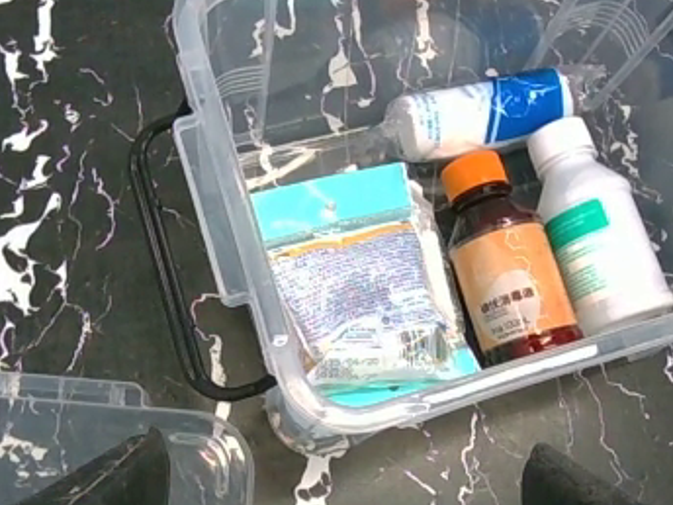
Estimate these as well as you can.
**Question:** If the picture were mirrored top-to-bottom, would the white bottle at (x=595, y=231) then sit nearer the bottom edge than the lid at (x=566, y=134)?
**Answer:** No

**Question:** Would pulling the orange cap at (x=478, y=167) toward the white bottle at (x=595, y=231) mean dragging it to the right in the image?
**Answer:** Yes

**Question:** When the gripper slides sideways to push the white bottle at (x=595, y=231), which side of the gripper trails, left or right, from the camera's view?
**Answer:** Left

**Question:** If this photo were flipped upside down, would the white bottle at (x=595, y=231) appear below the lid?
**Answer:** No

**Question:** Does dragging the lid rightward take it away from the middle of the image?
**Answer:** Yes

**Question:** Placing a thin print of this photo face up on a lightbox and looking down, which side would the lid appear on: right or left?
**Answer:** Right

